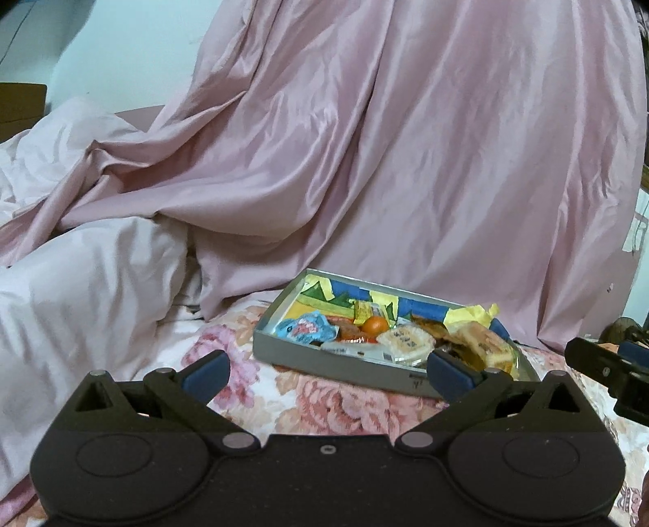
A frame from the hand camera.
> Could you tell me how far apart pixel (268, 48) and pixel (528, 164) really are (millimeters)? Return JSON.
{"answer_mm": 529}
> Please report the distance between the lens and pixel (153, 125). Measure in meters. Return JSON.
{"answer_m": 0.452}
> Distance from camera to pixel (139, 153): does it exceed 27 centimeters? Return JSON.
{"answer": true}
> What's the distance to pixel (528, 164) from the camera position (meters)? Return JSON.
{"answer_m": 0.481}
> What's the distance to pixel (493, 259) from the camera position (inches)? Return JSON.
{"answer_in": 22.8}
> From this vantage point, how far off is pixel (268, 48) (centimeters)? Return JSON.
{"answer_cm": 42.0}
